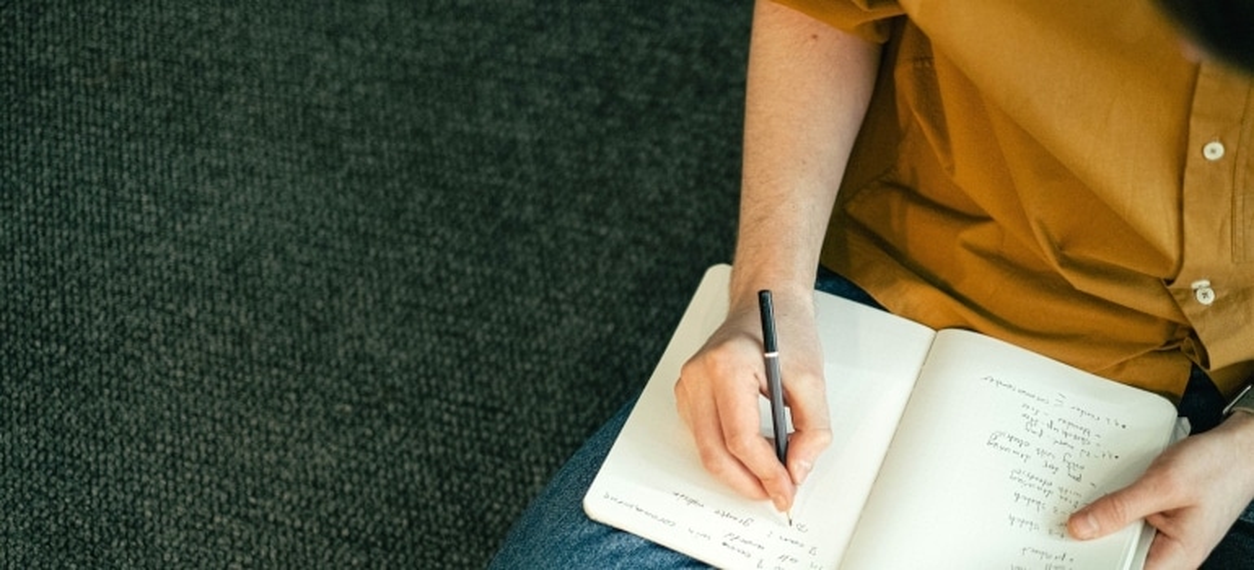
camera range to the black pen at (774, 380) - 987 millimeters
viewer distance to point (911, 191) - 1106 millimeters
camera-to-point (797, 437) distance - 991 millimeters
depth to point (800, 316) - 1036 millimeters
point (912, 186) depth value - 1105 millimeters
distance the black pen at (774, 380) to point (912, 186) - 187 millimeters
